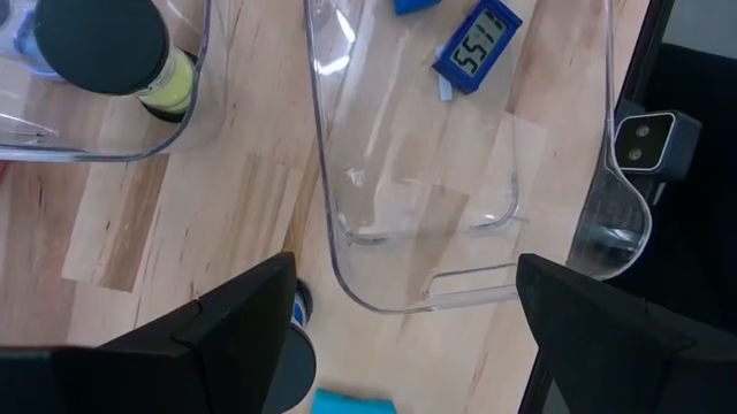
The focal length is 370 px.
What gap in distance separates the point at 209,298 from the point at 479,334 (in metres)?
0.268

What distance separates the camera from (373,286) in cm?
28.1

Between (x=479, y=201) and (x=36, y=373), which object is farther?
(x=479, y=201)

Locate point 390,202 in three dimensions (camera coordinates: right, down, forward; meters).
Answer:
(0.015, -0.005, 0.278)

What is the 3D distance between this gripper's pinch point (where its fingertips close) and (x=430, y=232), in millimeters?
179

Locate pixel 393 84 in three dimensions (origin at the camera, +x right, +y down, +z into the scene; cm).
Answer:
(1.6, -9.1, 27.0)

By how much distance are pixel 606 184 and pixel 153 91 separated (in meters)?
0.320

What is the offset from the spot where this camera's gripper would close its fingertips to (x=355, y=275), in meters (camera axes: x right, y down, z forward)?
(-0.022, 0.030, 0.168)

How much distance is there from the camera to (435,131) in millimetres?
279

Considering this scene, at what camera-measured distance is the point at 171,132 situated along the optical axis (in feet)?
0.809

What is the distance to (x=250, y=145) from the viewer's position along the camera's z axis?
0.257 m

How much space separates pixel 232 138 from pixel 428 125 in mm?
141

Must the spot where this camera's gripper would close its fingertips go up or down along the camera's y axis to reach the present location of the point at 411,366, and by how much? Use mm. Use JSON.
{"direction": "down", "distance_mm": 104}

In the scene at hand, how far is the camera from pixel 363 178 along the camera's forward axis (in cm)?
27.3

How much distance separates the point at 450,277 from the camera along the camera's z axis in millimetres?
291

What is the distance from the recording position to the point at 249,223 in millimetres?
261

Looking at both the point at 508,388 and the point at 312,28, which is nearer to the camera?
the point at 312,28

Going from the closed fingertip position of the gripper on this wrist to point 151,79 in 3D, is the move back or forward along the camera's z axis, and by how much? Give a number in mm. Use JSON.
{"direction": "forward", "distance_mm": 43}

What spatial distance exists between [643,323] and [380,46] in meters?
0.248

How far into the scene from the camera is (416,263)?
28.5cm

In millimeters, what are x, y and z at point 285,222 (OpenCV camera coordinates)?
(-61, 9, 265)

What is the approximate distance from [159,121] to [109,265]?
0.101 metres

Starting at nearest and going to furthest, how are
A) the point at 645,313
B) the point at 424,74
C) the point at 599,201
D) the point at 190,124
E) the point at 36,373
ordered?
the point at 36,373, the point at 645,313, the point at 190,124, the point at 424,74, the point at 599,201

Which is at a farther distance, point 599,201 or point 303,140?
point 599,201

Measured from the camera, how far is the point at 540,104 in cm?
29.3

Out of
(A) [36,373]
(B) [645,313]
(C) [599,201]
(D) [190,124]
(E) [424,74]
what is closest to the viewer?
(A) [36,373]

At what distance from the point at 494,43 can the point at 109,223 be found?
0.953ft
